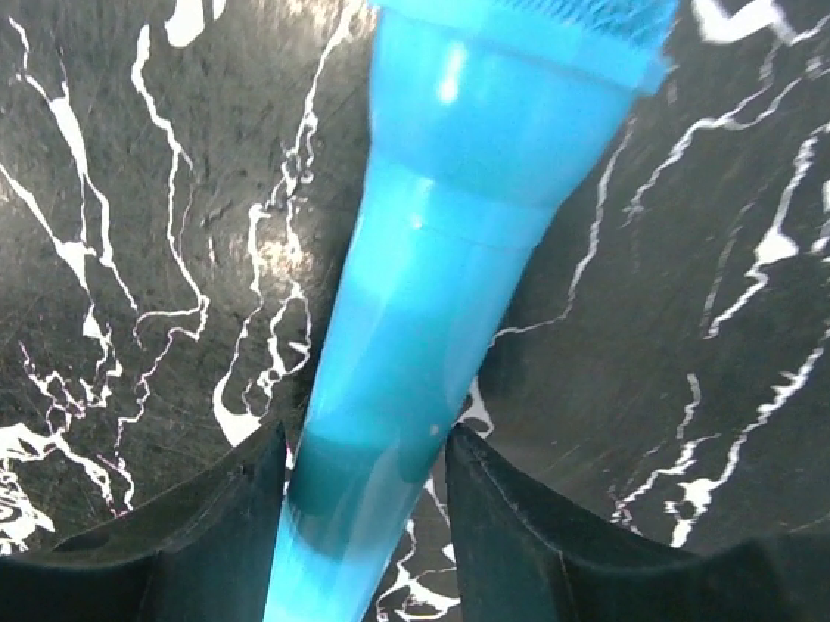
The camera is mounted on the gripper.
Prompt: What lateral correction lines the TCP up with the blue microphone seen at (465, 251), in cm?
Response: 1.8 centimeters to the right

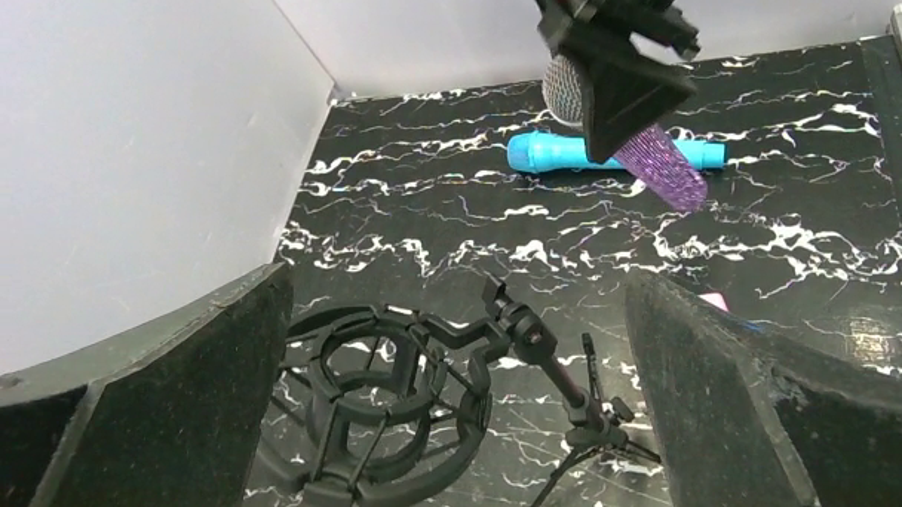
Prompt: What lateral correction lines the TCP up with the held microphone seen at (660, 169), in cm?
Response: 13.8 centimeters to the right

